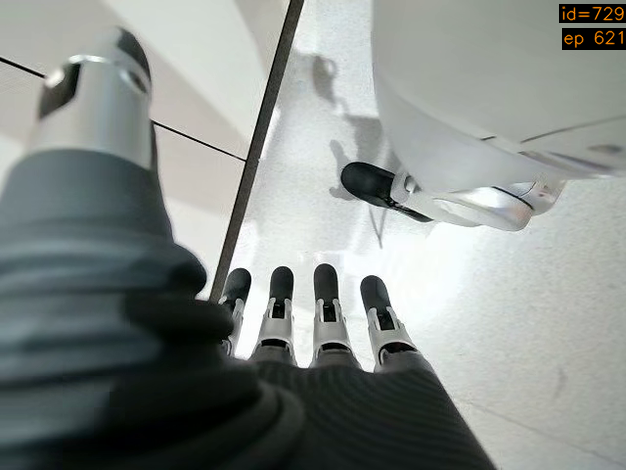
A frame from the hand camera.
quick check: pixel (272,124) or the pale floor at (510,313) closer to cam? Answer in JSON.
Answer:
{"value": "pale floor at (510,313)"}
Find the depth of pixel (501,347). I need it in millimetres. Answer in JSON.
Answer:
{"value_mm": 483}
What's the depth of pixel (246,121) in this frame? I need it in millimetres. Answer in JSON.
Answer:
{"value_mm": 518}
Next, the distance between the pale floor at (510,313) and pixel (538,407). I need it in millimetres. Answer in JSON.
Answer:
{"value_mm": 163}
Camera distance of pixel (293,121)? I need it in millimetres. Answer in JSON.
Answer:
{"value_mm": 577}
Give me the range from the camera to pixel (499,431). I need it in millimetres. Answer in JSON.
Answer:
{"value_mm": 489}
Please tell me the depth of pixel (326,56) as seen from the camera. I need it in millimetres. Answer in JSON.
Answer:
{"value_mm": 549}
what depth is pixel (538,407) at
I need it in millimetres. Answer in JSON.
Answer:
{"value_mm": 468}
